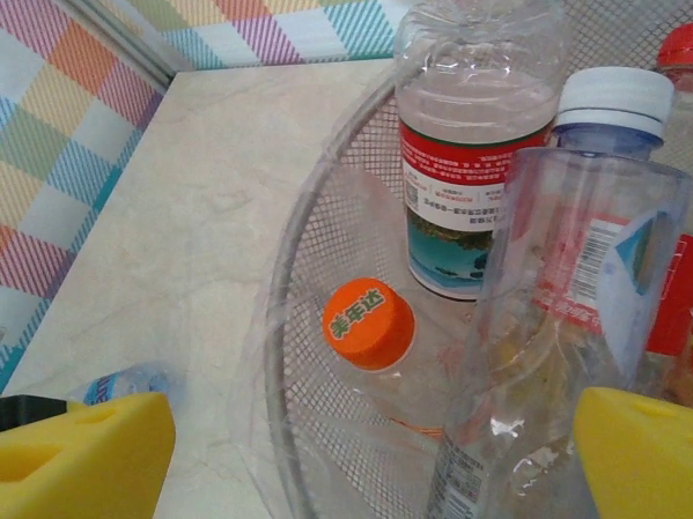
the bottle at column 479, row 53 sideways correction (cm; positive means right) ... 4
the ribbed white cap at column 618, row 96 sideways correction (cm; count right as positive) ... 7
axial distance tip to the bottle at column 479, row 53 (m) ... 0.10
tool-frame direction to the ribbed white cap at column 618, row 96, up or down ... up
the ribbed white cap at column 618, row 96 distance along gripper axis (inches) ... 3
